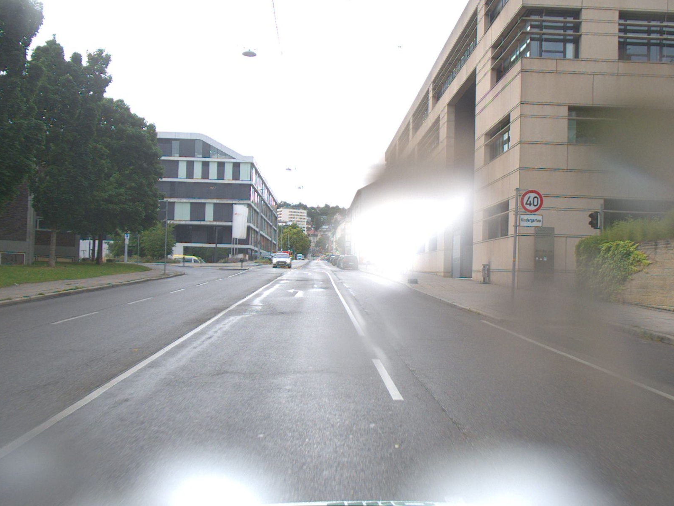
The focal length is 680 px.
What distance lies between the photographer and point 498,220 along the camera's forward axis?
125ft

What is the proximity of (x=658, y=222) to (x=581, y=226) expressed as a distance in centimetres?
1033

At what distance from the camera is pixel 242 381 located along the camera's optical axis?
8.02m

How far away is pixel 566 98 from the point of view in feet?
107

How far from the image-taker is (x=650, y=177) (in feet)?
107

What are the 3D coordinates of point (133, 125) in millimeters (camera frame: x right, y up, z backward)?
(-15686, 9347, -52683)

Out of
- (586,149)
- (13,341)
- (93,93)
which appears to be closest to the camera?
(13,341)

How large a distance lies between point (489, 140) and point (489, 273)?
764 centimetres

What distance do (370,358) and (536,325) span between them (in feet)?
25.0

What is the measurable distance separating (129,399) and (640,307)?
17.1 metres

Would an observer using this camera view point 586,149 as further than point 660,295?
Yes

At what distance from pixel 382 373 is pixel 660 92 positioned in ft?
97.1

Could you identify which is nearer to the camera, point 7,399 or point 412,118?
point 7,399

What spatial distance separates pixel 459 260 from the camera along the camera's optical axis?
47815 mm

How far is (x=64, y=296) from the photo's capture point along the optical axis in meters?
23.1

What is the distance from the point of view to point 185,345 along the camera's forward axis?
1111 centimetres

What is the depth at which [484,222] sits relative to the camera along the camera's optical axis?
39.4 m

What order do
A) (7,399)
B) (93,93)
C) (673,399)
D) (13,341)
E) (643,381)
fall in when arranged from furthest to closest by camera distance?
(93,93)
(13,341)
(643,381)
(673,399)
(7,399)

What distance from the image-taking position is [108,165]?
49552mm

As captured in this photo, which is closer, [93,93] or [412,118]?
[93,93]

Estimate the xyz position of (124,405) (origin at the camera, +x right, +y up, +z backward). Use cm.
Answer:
(-211, -144, -679)

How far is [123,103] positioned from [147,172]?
5.34 meters

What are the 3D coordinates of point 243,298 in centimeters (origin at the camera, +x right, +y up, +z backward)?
(-306, -142, -2232)
